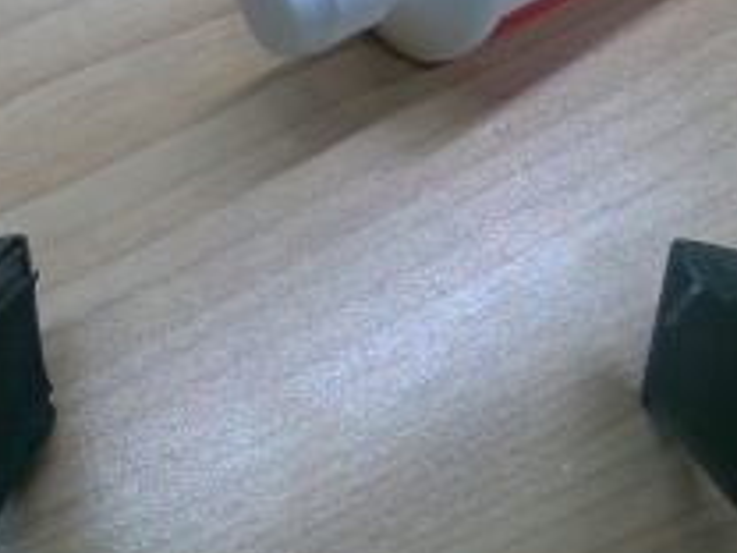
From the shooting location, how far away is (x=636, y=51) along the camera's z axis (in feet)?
0.454

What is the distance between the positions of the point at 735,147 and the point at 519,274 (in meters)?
0.045

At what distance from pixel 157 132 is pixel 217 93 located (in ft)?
0.040

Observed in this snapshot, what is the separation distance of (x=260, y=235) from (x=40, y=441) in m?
0.043

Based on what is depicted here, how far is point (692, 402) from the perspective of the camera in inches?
3.61

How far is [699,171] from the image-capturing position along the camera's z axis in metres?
0.129

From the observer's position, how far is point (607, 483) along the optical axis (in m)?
0.106

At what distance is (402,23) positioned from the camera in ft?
0.383

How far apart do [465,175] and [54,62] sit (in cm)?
7.0

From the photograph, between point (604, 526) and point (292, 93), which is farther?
point (292, 93)

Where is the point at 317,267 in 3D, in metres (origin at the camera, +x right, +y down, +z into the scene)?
(-0.008, -0.001, 0.115)

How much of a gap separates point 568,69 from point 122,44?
0.249 ft

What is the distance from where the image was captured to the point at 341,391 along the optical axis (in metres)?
0.107

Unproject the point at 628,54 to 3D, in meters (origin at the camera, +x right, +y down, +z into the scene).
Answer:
(0.045, -0.038, 0.138)

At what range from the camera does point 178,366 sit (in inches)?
4.17

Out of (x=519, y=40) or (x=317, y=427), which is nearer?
(x=317, y=427)

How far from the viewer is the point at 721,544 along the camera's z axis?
0.105 metres

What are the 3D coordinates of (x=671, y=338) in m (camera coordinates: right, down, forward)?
(0.036, 0.007, 0.095)

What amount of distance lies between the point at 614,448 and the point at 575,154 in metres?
0.048

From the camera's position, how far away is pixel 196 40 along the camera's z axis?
13.0 centimetres
